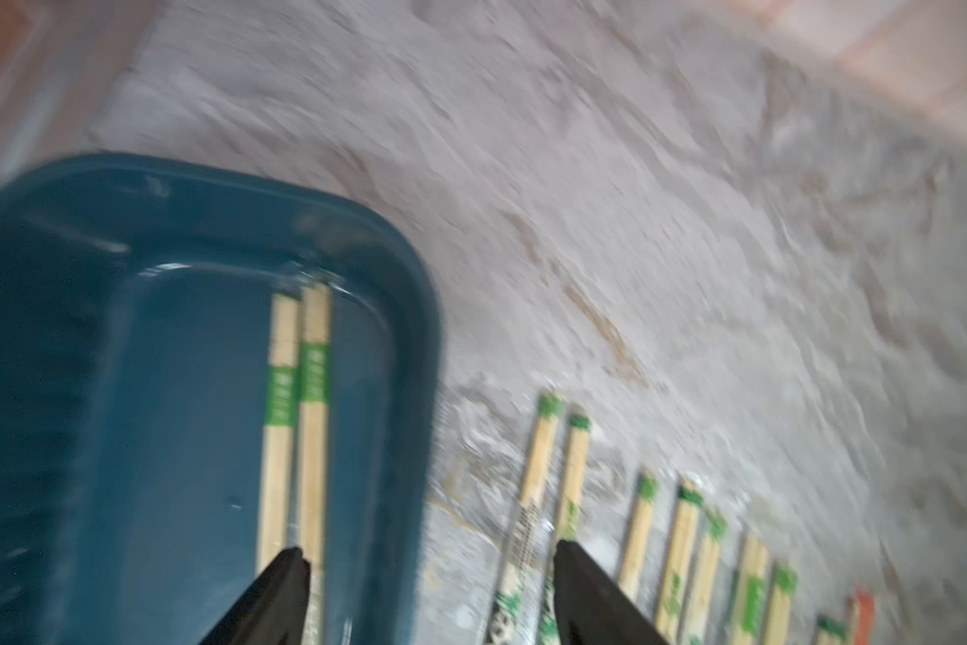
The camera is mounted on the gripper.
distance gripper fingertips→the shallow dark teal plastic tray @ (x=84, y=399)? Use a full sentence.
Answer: The gap from the gripper tips to the shallow dark teal plastic tray @ (x=84, y=399) is around 7.0 in.
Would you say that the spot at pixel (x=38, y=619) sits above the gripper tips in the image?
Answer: No.
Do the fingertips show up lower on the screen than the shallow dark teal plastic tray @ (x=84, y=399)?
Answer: Yes.
